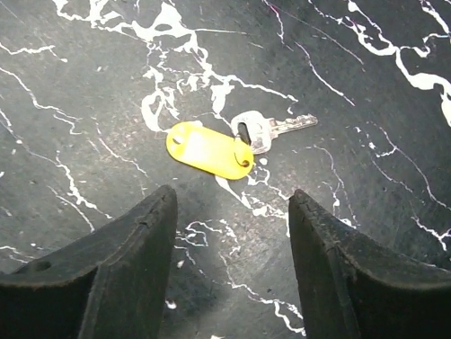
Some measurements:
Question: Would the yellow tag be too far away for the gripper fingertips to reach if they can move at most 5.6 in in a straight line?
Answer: No

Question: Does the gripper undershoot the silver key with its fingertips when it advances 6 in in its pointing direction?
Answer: No

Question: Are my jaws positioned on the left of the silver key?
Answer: Yes

